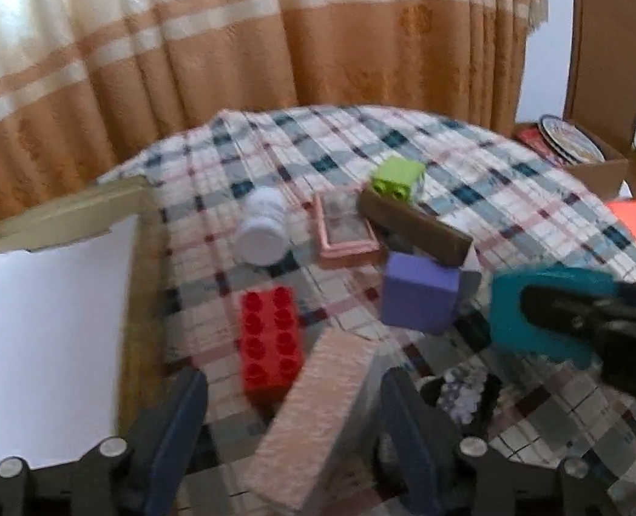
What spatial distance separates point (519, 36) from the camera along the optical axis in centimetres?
66.0

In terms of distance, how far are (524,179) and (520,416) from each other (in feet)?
0.721

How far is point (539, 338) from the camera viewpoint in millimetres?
145

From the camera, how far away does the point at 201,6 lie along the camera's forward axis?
1.480 ft

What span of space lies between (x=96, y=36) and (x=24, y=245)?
374 millimetres

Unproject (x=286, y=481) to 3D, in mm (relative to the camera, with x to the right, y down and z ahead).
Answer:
(-10, 77, 111)

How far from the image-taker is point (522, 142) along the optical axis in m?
0.883

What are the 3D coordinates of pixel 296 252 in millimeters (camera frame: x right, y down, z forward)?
(-15, -4, 259)

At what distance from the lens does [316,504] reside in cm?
11.9

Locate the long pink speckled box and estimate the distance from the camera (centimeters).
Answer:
(320, 424), 12.6 centimeters

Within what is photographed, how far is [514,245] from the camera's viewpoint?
9.46 inches

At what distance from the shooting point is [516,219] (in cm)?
25.8

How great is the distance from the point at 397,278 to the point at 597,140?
1.223m

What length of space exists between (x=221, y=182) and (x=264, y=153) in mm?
56

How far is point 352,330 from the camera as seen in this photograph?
207 millimetres

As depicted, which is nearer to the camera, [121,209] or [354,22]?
[121,209]

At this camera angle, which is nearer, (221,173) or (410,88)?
(221,173)

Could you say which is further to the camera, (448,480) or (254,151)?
(254,151)
